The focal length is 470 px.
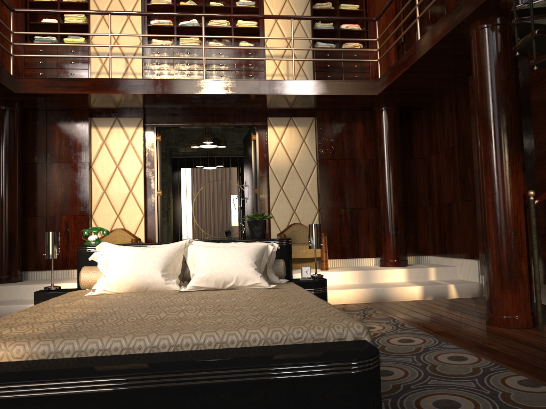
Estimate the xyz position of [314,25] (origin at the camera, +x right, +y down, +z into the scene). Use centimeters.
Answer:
(56, -242, 638)

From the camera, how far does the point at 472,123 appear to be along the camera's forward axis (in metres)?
4.23

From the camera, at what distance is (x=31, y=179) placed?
5.35 metres

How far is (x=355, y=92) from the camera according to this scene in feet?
17.1

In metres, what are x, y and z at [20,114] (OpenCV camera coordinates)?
(-2.75, -0.98, 5.15)

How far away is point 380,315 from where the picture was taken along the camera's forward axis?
12.7 ft

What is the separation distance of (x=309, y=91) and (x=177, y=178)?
318 cm

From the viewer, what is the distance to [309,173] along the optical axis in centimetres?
584

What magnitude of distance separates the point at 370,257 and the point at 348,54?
8.57 ft

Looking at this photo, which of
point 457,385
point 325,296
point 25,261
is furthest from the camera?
point 25,261

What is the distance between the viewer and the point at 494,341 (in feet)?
9.43

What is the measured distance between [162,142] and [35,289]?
3.20m

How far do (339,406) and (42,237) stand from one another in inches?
192

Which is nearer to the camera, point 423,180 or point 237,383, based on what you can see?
point 237,383

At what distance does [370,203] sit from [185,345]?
4564 millimetres

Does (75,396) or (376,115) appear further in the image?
(376,115)

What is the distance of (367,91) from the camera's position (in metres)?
5.23

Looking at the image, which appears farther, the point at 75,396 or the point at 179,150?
the point at 179,150

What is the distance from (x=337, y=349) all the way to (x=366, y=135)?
15.4 feet

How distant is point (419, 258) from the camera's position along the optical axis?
5.87 meters

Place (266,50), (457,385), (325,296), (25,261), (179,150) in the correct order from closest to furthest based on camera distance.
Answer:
(457,385)
(325,296)
(25,261)
(266,50)
(179,150)

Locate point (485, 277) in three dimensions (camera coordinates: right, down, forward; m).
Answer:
(1.54, 0.53, 3.42)

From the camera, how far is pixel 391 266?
542 centimetres
